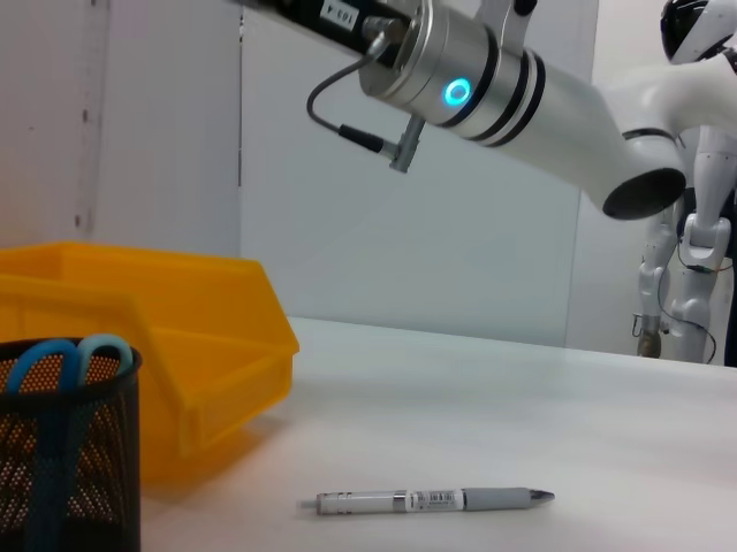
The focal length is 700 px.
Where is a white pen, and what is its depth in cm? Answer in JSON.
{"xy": [458, 499], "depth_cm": 40.1}
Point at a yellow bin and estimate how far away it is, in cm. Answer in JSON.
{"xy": [205, 322], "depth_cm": 52.4}
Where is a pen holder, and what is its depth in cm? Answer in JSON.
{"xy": [70, 477], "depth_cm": 29.0}
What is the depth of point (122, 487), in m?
0.312
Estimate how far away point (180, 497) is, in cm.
40.8
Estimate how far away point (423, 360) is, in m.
0.700
